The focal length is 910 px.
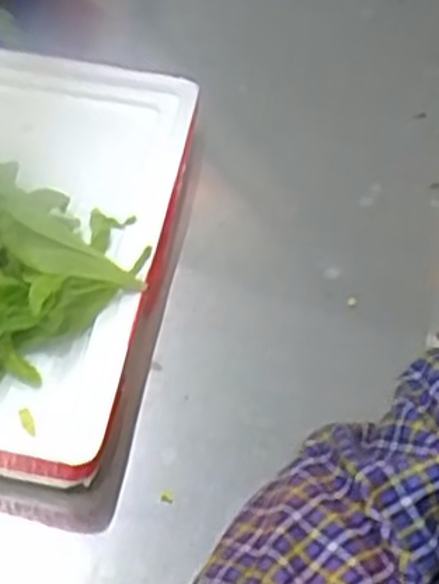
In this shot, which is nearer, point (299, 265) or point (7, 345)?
point (7, 345)

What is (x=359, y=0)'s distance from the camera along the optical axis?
991mm

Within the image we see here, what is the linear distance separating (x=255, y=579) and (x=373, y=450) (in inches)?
3.62

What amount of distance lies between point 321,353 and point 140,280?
0.147 m

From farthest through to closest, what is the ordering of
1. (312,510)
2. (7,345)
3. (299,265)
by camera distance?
1. (299,265)
2. (7,345)
3. (312,510)

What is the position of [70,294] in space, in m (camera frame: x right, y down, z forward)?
(-0.097, 0.002, 0.584)

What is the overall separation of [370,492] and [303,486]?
27 millimetres

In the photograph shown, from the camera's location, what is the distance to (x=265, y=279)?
68.6cm

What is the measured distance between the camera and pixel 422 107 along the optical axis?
877 millimetres

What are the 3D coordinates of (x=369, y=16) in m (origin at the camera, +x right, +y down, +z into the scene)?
(0.153, -0.286, 0.988)

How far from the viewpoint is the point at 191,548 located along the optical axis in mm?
534

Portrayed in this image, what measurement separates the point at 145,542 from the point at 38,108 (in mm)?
414

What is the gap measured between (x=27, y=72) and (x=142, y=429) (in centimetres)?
34.8

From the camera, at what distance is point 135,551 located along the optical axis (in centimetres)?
52.5

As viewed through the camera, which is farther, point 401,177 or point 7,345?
point 401,177

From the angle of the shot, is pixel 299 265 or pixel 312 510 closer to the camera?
pixel 312 510

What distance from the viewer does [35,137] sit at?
0.806 meters

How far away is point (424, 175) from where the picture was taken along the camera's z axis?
0.804m

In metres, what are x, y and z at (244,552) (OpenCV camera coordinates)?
(0.010, 0.105, 0.363)

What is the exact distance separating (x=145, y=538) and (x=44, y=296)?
16.0cm

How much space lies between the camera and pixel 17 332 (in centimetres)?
57.1

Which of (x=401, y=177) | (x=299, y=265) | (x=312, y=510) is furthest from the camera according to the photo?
(x=401, y=177)

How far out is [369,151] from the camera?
2.669 ft
